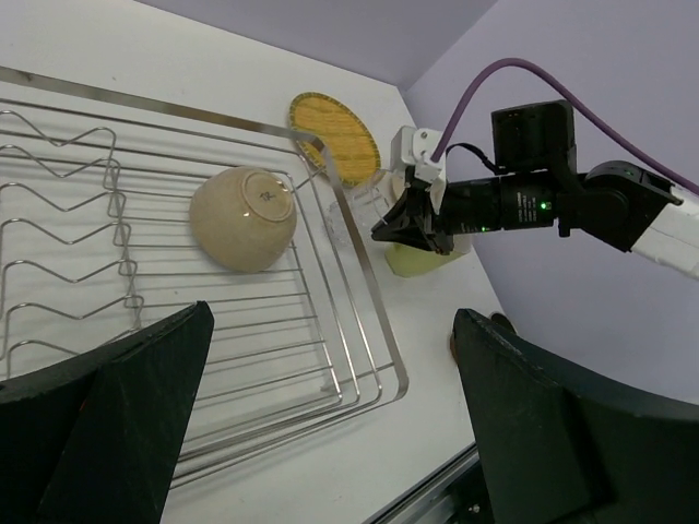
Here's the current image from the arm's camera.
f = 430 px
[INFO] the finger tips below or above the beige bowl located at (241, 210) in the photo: Below.
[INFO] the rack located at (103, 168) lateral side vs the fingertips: Left.
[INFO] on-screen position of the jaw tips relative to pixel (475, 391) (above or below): Above.
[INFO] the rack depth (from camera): 43 cm.
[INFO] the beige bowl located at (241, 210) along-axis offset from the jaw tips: 22 cm.
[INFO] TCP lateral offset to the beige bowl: 10 cm left.
